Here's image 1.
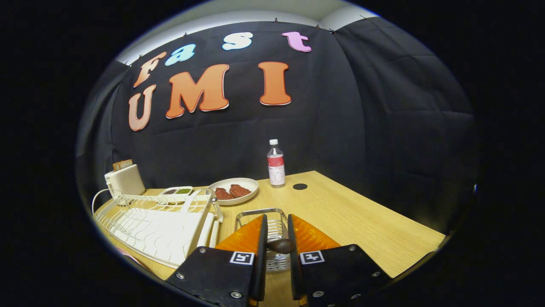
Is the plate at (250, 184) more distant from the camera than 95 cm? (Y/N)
N
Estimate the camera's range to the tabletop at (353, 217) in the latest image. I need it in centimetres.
26.2
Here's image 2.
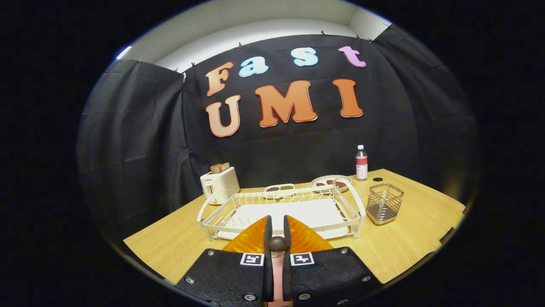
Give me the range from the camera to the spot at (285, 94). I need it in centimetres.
77.2
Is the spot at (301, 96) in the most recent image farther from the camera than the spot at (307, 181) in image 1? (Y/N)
Y
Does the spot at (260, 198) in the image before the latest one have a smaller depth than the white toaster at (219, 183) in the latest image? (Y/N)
Y
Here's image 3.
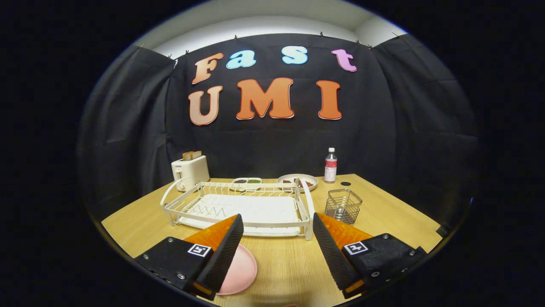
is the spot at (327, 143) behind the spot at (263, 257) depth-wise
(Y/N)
Y
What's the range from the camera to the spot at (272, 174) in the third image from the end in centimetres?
50.6
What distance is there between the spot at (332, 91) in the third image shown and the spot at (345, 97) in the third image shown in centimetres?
9.6
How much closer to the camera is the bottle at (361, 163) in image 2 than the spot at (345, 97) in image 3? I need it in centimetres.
14.2
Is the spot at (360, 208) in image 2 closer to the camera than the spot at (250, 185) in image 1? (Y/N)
Y
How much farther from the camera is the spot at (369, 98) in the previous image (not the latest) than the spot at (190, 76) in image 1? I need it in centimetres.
15.5
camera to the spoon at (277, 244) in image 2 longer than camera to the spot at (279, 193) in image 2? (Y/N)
N
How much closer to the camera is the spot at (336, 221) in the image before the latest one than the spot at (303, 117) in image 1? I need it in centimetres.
34.3
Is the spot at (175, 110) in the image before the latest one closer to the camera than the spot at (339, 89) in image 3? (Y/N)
N
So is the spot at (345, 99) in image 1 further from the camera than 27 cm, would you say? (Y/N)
Y
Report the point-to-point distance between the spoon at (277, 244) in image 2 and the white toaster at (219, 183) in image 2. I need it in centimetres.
53.4
